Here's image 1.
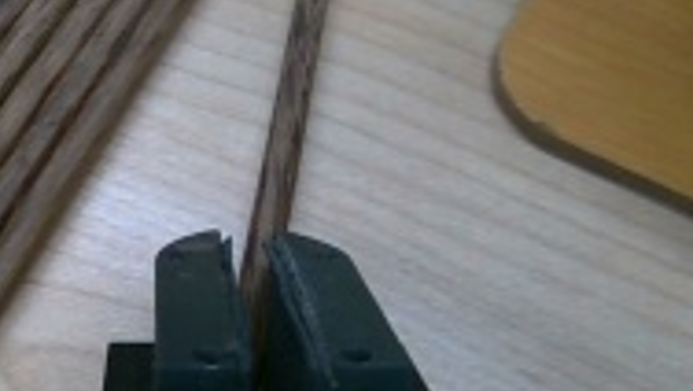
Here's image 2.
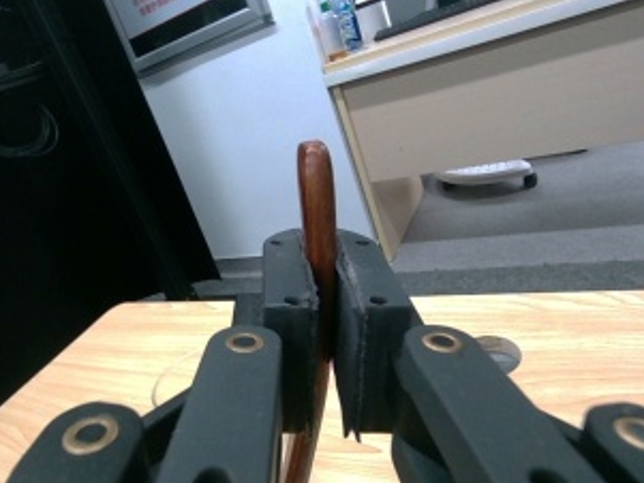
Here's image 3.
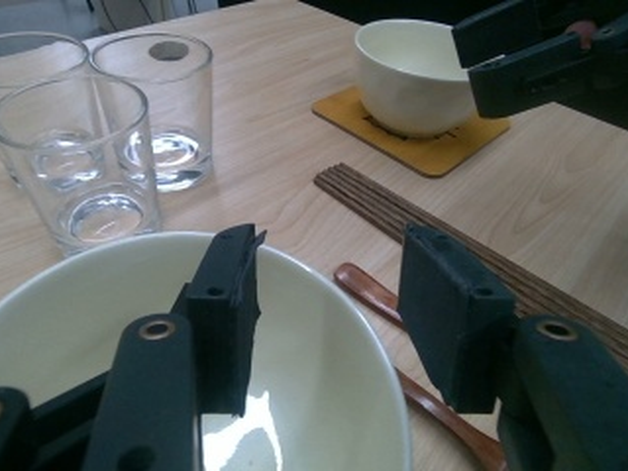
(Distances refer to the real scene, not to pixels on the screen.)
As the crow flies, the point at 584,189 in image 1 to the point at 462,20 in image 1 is 3.4 centimetres.
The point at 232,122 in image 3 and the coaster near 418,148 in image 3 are 15.9 centimetres apart.
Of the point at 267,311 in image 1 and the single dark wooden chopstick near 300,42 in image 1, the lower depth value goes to the point at 267,311 in image 1.
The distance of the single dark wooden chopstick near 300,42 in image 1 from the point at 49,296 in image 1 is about 5.7 centimetres.
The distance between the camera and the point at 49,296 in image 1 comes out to 11.3 centimetres.
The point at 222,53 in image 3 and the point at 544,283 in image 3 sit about 38.0 centimetres from each other.
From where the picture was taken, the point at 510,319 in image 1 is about 12.1 centimetres away.
